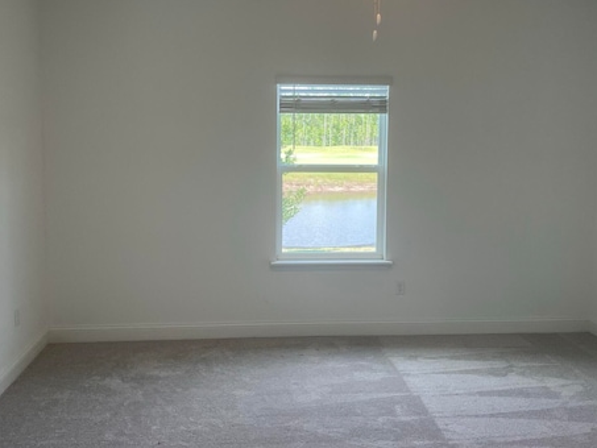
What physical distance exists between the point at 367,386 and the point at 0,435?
1939mm

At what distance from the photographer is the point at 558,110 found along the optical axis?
13.3 ft

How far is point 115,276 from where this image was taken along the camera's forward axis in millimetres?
3956

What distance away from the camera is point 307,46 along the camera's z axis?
3854mm

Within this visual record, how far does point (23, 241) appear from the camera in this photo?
3482 mm

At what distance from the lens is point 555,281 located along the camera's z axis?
167 inches

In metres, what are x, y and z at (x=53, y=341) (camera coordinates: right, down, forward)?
(-1.74, 0.83, 3.95)

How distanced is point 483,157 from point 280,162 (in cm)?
150

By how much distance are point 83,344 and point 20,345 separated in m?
0.51

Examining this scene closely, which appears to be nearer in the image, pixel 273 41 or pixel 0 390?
pixel 0 390

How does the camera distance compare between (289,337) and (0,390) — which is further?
(289,337)

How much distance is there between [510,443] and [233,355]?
1.81 meters

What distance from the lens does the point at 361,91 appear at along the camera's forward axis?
4.00m

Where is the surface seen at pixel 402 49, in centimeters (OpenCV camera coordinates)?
(75, -127, 392)

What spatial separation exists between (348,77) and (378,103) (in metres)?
0.30

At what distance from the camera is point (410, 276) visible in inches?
164

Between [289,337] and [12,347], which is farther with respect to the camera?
[289,337]

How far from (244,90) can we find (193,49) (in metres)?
0.45

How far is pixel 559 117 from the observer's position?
4059 mm

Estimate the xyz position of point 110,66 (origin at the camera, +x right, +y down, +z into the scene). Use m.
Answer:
(-1.30, -1.09, 3.75)

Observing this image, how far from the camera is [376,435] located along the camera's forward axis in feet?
9.03
